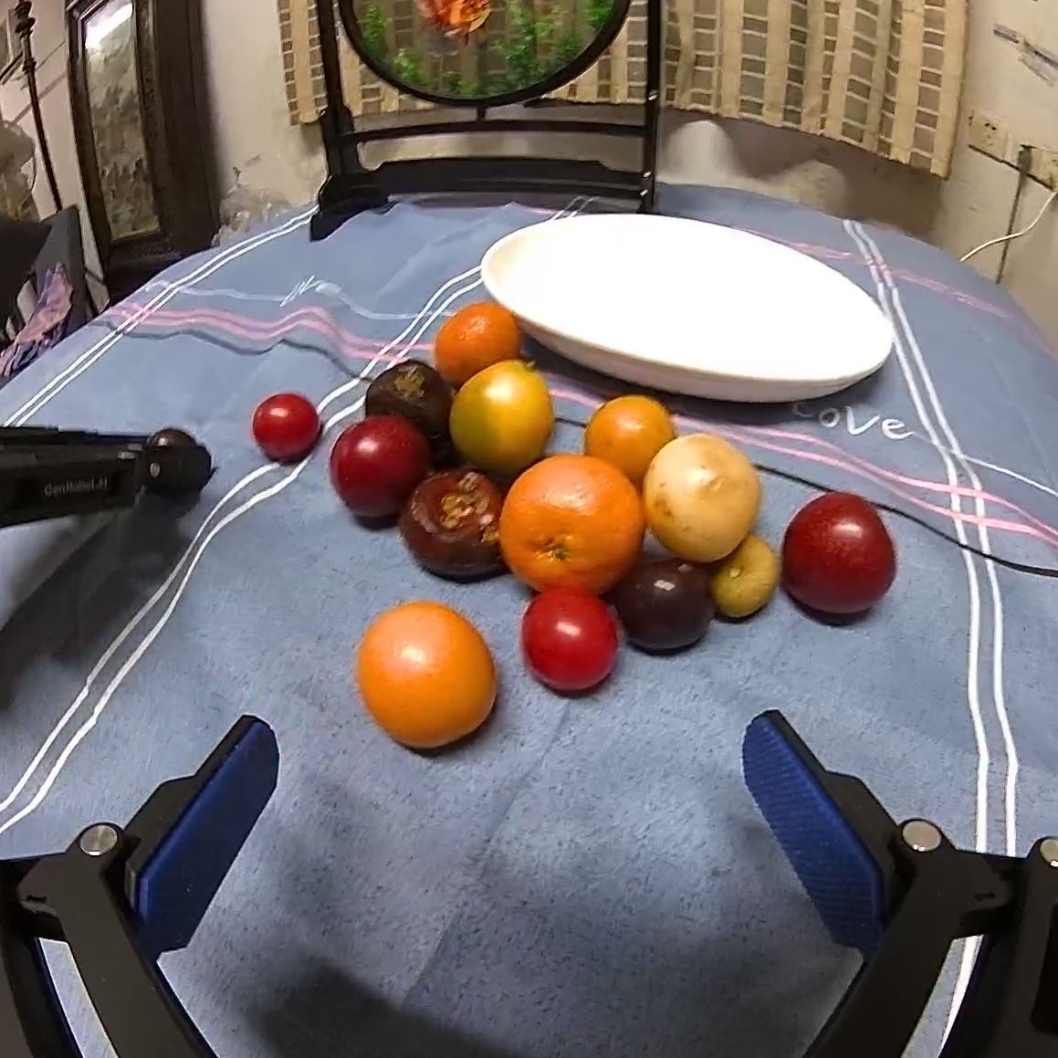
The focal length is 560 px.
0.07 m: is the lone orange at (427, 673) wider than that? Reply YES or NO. NO
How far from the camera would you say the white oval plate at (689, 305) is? 0.325 m
